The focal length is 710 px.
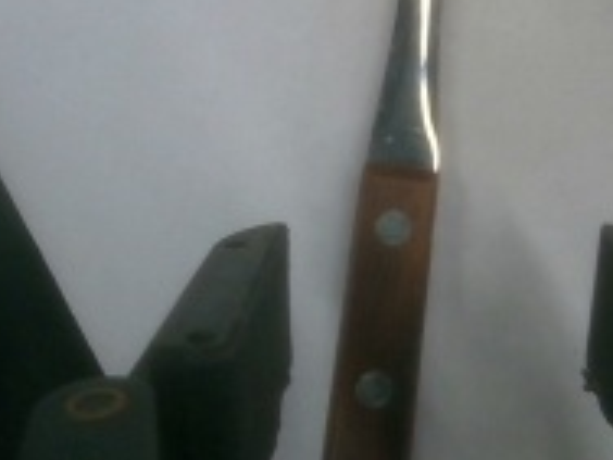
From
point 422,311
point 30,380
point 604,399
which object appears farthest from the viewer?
point 30,380

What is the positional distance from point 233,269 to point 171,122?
5.1 cm

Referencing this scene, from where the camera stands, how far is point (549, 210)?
0.400 feet

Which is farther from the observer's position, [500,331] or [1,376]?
[1,376]

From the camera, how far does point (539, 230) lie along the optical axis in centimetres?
12.2

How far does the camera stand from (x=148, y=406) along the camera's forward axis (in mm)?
69

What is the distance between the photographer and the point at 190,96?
0.131 metres

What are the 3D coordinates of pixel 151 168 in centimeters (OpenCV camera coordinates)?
(-2.8, -1.1, 13.2)

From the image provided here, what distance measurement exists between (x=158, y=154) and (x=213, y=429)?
70mm

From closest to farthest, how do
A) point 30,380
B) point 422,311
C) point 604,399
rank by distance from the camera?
point 604,399 < point 422,311 < point 30,380

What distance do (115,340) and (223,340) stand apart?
65 mm

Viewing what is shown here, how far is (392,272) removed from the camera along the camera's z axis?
11.8cm

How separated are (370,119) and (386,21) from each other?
1.8 cm

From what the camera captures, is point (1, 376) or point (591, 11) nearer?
point (591, 11)

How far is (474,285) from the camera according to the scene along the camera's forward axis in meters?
0.124

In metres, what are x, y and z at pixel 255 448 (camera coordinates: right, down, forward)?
(-0.005, 0.024, 0.080)

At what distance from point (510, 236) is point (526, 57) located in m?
0.032

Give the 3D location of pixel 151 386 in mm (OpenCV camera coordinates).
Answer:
(-15, 15, 72)

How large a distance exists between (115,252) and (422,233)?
2.19 inches

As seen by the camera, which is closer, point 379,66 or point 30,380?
point 379,66

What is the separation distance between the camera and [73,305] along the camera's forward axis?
0.438 feet

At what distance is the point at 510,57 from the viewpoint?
0.123 meters

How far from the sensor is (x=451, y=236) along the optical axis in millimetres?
124
